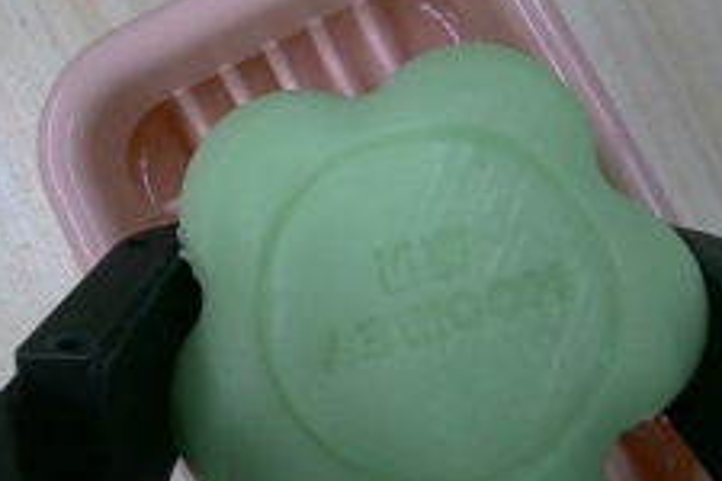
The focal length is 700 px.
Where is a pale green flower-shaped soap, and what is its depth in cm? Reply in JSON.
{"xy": [454, 325], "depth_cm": 7.1}
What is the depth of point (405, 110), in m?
0.074
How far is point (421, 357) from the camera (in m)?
0.071
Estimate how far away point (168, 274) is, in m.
0.078
